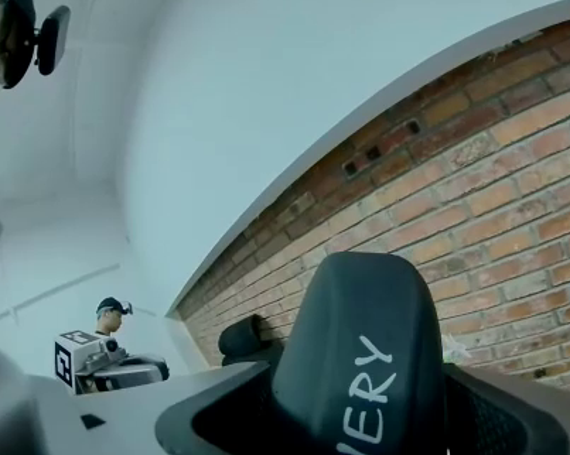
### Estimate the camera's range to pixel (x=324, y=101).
44.2 centimeters

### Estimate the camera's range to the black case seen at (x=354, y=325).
7.8 centimeters

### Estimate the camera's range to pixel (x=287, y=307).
87.7 centimeters

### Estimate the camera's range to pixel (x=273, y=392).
8.3 centimeters

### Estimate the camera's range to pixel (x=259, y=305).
102.3 centimeters

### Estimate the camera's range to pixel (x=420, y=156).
43.4 centimeters

